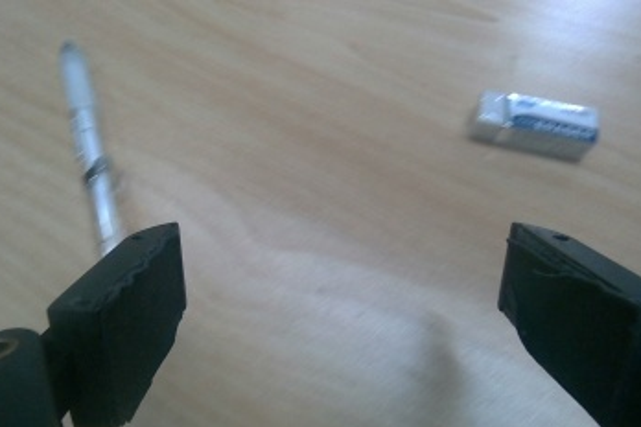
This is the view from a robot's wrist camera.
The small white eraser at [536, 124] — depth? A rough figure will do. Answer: 15 centimeters
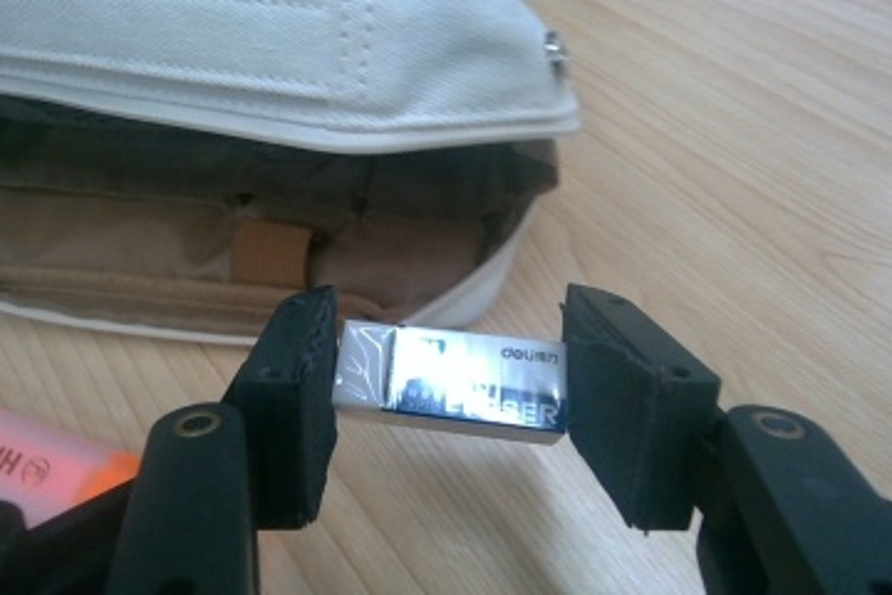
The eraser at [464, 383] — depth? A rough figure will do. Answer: 8 centimeters
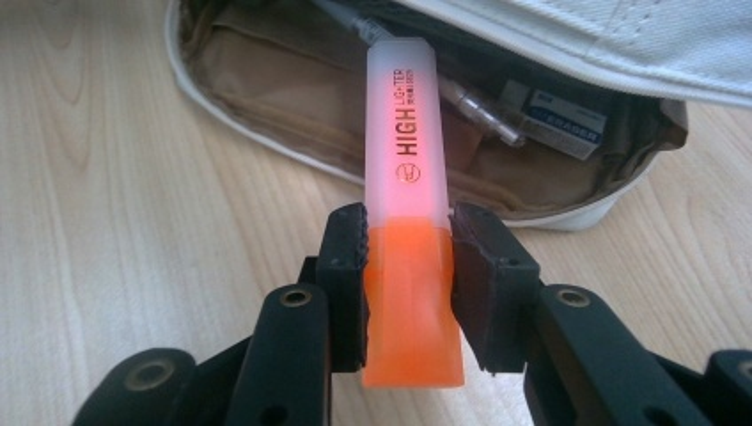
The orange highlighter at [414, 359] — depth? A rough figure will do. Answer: 8 centimeters
